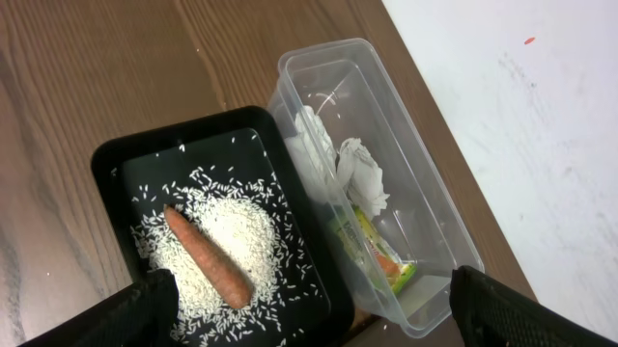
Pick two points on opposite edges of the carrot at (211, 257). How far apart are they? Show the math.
Physical span ≈ 12.8 cm
Opposite edges: (171, 206), (248, 304)
Apparent span = √((248 - 171)² + (304 - 206)²) = 125 px
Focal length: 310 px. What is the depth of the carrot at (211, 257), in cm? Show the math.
Distance from the camera = focal length · physical span / apparent span = 310 · 12.8 / 125 = 31.7 cm
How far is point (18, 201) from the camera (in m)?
0.285
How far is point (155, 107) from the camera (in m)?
0.355
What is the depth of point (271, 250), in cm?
36.2
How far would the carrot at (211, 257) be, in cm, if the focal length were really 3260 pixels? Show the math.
Distance from the camera = focal length · physical span / apparent span = 3260 · 12.8 / 125 = 333.8 cm
